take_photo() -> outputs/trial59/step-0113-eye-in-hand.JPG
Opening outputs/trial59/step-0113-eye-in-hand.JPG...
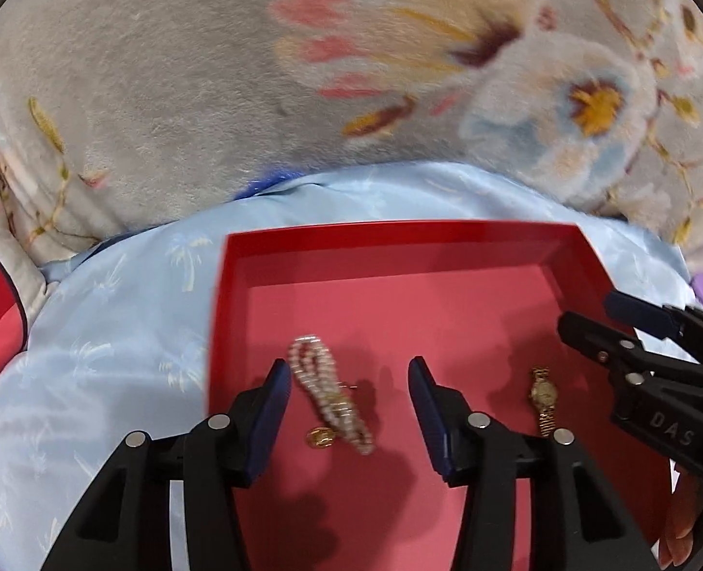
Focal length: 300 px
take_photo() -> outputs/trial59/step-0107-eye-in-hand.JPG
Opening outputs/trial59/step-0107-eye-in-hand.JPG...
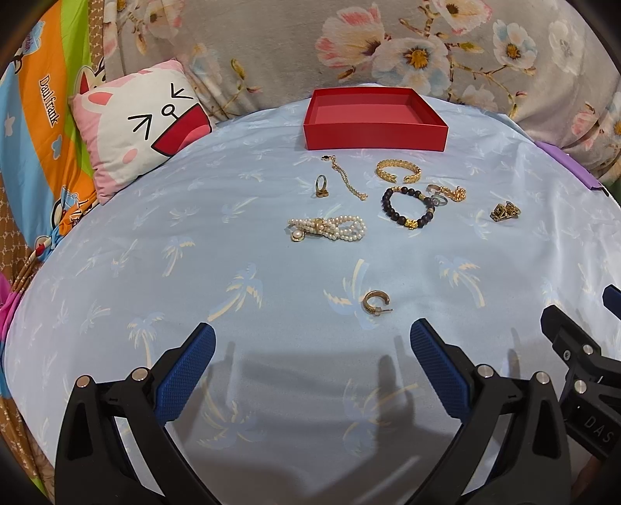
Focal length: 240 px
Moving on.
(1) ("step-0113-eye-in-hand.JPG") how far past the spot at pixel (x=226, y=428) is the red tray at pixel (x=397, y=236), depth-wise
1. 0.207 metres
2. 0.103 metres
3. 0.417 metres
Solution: 2
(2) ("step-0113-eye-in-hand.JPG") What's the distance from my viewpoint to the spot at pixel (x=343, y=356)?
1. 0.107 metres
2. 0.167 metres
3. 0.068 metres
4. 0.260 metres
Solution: 2
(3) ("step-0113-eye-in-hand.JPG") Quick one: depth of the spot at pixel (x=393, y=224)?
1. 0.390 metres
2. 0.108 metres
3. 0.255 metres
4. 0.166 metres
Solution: 4
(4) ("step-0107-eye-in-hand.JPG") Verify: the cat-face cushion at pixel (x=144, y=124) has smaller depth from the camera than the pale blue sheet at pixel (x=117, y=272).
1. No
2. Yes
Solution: 1
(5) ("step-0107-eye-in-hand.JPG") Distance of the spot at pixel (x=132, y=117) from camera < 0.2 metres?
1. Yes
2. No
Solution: 2
